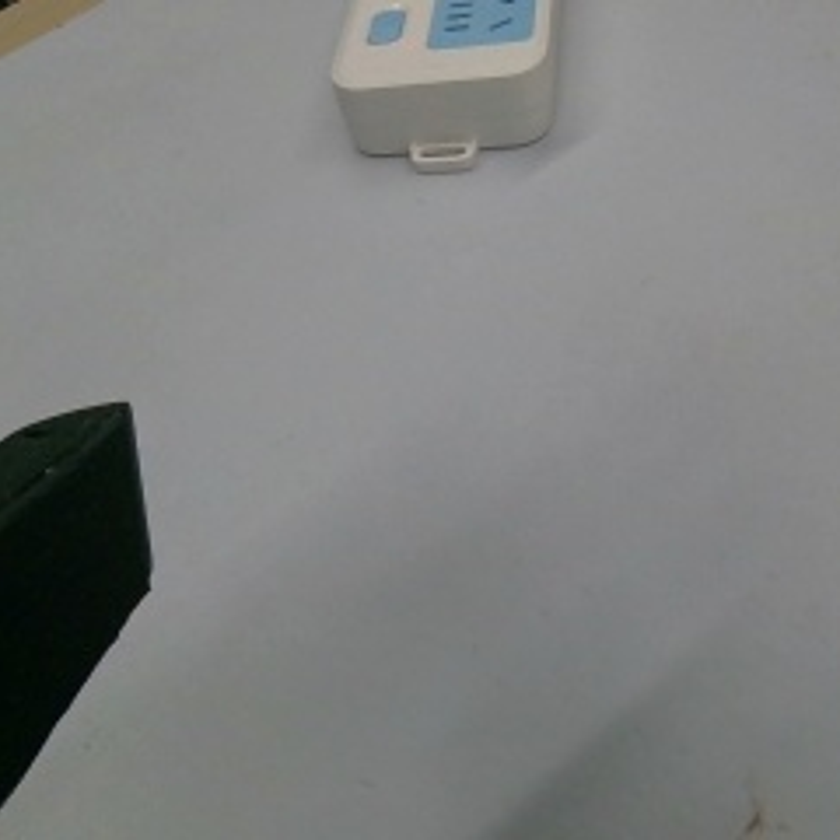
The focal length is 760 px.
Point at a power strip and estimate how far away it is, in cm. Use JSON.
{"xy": [449, 71], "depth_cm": 23.3}
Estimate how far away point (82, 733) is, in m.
0.177
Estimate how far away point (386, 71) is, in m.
0.240
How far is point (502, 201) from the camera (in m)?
0.240
